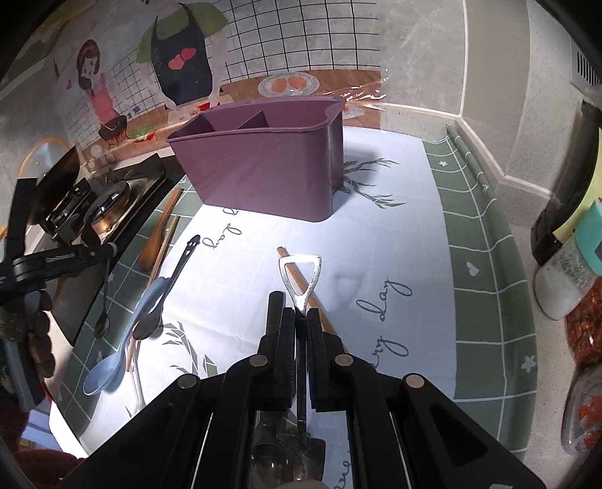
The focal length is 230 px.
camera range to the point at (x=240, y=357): 161 mm
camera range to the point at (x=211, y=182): 243 mm
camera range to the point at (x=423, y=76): 254 mm
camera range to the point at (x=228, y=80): 347 mm
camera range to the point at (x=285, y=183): 206 mm
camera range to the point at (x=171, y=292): 207 mm
